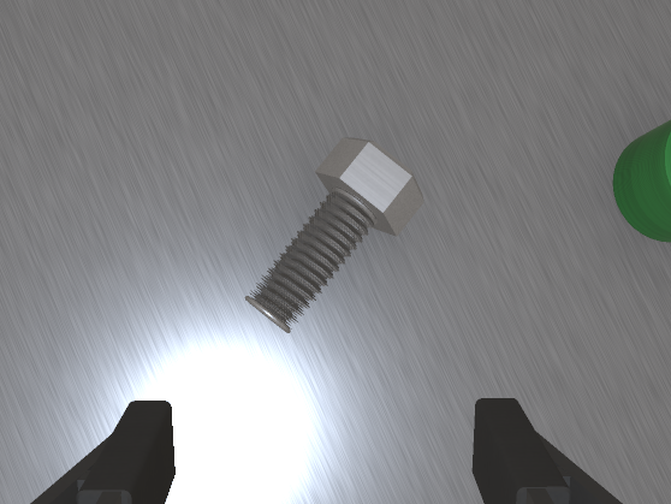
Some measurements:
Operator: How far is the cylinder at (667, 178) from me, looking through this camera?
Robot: around 241 millimeters
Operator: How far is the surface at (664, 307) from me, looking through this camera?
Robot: around 276 millimeters
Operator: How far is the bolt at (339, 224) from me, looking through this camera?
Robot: around 247 millimeters
